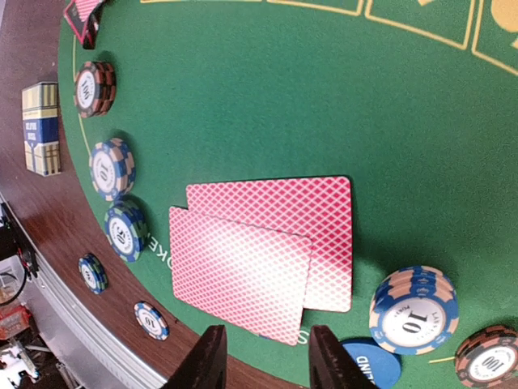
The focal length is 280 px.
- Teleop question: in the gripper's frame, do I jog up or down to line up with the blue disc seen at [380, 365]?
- It's down in the gripper's frame.
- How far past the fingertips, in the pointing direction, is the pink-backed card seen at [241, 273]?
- That'd be 4.8 centimetres.
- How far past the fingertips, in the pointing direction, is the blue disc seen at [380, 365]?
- That'd be 1.0 centimetres.
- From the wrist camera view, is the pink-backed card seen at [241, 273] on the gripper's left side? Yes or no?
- yes
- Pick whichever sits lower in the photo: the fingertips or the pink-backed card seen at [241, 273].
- The fingertips are lower in the photo.
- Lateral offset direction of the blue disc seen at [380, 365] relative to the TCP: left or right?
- Looks like right.
